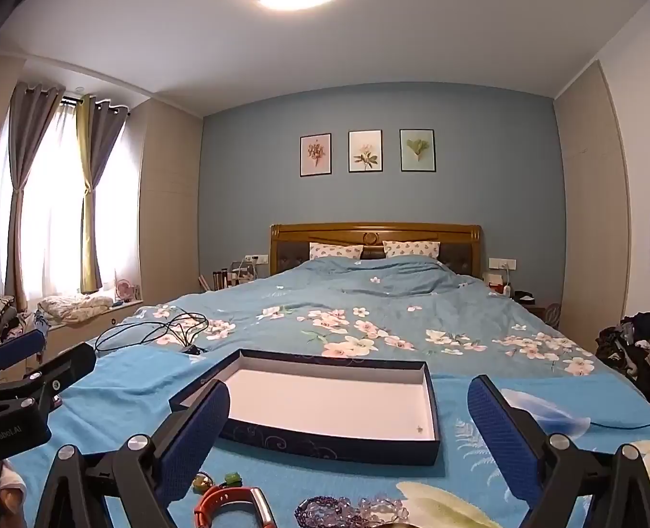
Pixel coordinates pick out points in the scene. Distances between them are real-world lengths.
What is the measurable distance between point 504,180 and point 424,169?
0.702 metres

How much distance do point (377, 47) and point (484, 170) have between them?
132.3 cm

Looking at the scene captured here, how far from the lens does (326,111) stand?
2489 mm

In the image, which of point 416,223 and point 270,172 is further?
point 270,172

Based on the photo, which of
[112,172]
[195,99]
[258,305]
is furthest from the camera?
[195,99]

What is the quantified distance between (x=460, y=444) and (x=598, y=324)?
2.112 m

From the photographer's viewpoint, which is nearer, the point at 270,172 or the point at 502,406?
the point at 502,406

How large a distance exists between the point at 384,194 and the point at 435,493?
2.395 metres

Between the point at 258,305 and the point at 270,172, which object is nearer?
the point at 258,305

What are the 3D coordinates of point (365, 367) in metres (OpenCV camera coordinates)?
(0.058, 0.149, 0.404)

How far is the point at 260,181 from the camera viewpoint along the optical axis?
2.727m

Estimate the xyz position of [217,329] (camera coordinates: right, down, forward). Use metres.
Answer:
(-0.394, 0.226, 0.997)

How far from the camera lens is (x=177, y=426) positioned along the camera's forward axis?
2.60 inches

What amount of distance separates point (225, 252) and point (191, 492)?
2.883 metres

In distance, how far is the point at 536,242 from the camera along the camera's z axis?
2035mm

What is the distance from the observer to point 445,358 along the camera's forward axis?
0.633 m

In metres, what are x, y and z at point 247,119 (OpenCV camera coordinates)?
(-0.819, -1.510, 2.729)

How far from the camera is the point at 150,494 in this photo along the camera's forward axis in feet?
0.125

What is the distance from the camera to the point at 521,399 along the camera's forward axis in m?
0.296

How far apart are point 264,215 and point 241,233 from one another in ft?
1.029

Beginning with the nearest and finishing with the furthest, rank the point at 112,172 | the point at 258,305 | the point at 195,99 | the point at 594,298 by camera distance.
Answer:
the point at 258,305, the point at 594,298, the point at 112,172, the point at 195,99

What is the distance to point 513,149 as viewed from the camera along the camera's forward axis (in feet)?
6.652

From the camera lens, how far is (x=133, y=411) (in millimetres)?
287
